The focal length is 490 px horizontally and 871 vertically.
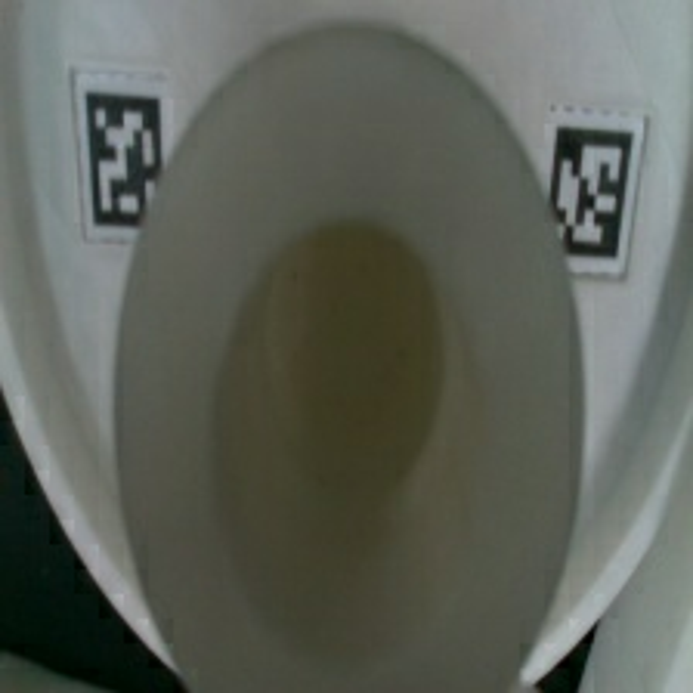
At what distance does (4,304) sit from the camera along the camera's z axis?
136mm

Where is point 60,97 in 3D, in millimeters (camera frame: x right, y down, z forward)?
(-78, -37, 131)

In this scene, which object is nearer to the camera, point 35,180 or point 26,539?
point 35,180

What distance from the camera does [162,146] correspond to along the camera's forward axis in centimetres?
13.4

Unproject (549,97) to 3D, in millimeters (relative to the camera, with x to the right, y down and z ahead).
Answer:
(52, -36, 128)

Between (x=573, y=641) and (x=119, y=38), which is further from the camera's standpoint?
(x=573, y=641)

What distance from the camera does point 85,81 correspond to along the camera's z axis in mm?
130

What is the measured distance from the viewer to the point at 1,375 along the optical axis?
137 millimetres

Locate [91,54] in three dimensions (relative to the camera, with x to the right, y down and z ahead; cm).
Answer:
(-6.8, -4.2, 12.9)

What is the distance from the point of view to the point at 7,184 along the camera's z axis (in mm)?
132

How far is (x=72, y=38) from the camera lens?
0.128m

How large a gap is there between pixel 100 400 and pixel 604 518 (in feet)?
0.513

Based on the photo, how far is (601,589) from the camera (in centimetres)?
15.2

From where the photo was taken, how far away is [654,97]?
0.127 m

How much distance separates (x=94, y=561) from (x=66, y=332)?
0.043 metres

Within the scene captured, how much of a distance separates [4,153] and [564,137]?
0.488 ft

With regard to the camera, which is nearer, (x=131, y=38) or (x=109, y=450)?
(x=131, y=38)

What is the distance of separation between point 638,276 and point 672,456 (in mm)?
31

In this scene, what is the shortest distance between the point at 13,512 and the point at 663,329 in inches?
8.20

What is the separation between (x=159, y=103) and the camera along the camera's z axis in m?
0.131

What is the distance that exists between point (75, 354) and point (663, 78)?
0.168 meters
